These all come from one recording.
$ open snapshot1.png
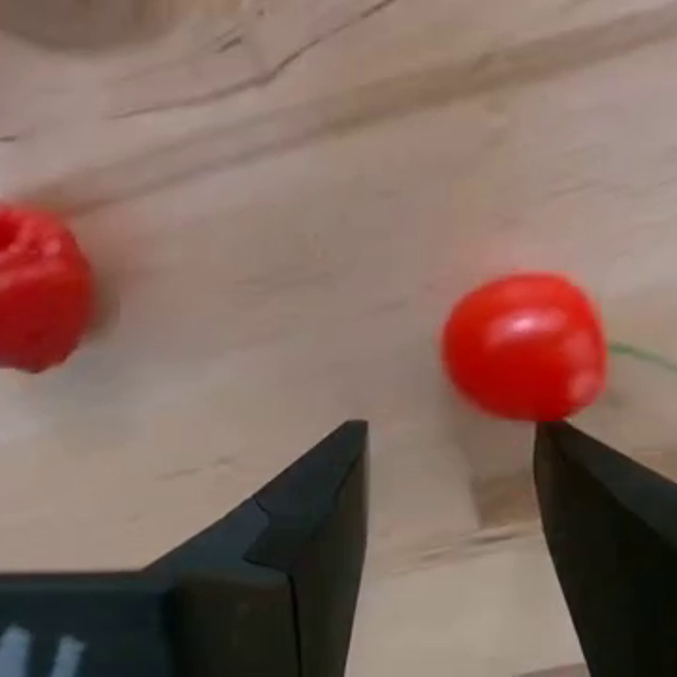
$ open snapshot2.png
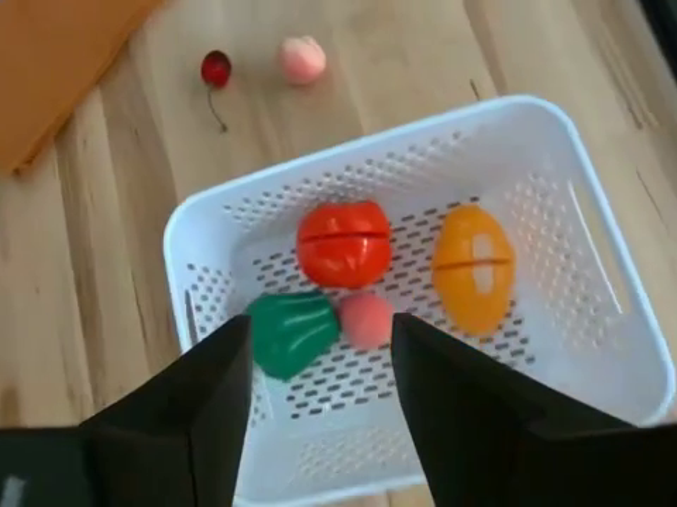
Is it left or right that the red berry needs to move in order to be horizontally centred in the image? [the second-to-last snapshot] right
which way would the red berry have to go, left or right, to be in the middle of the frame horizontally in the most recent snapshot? right
